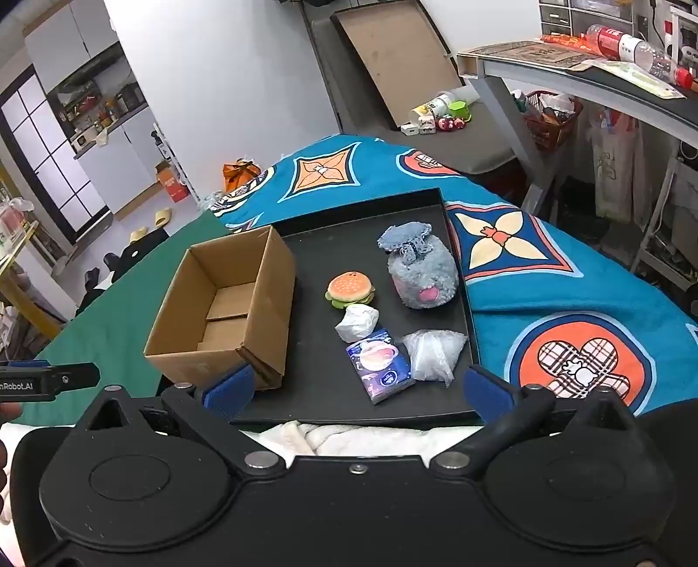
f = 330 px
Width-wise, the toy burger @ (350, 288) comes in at 56 millimeters.
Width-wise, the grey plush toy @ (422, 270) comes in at 67 millimeters.
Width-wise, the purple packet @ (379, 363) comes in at 48 millimeters.
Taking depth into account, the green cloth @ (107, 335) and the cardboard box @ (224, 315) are 348 millimeters apart.
